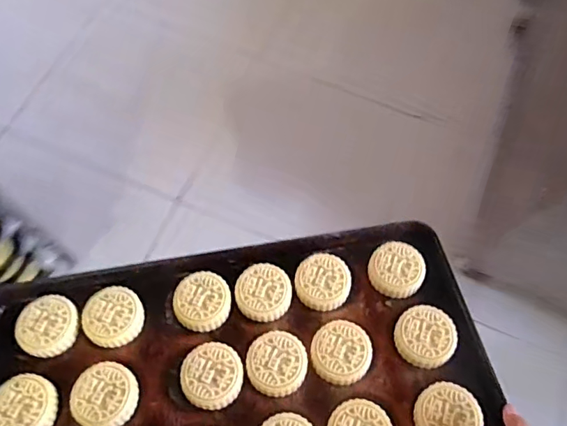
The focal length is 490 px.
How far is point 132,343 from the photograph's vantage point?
62.0cm

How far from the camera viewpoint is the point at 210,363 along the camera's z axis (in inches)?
22.95

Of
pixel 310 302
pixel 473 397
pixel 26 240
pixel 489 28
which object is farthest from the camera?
pixel 489 28

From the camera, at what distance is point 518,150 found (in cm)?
147.3

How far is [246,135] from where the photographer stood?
1658 millimetres

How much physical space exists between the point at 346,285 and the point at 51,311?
0.373 meters

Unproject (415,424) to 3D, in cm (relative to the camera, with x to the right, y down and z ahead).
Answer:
(15.1, 24.2, 56.2)

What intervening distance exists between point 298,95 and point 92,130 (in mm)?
723

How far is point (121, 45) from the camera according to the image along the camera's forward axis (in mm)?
1776

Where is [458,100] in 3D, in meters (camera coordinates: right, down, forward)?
(0.619, -0.398, 1.737)

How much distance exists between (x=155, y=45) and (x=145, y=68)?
104mm

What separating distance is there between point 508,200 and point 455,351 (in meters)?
1.024

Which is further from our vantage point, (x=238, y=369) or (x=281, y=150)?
(x=281, y=150)

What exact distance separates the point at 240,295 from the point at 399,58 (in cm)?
142.1

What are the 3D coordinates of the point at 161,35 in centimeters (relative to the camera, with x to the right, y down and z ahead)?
(-44.0, -63.8, 178.4)

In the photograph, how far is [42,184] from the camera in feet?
5.071

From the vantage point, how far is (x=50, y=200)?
1.535 m

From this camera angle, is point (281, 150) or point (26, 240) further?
point (281, 150)

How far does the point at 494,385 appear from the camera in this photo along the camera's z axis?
0.560 m

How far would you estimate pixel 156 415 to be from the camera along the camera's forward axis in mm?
575

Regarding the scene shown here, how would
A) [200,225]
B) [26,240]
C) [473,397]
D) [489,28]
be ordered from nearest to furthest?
[473,397]
[26,240]
[200,225]
[489,28]

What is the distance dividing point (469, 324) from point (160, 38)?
1.554m

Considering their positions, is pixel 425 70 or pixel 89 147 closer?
pixel 89 147
